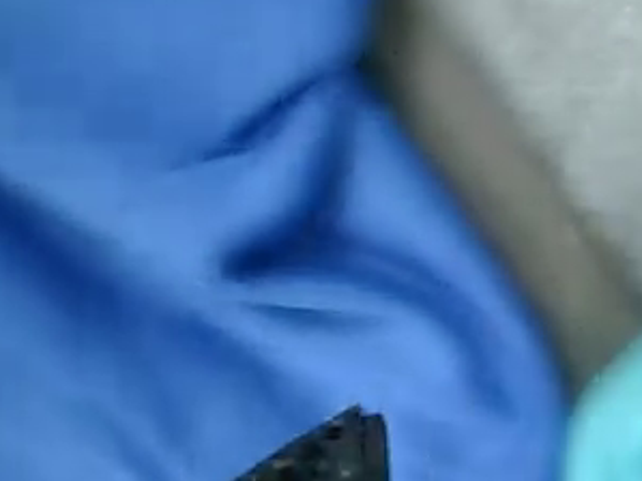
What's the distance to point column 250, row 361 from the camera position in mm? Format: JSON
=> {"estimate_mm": 188}
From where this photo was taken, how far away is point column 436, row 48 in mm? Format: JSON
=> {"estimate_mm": 173}
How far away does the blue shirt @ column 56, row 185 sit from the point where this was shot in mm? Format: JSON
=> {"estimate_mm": 188}
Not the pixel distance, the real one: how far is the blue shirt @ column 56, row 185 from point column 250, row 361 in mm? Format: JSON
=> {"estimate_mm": 48}
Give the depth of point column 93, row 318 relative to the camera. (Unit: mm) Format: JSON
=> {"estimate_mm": 191}
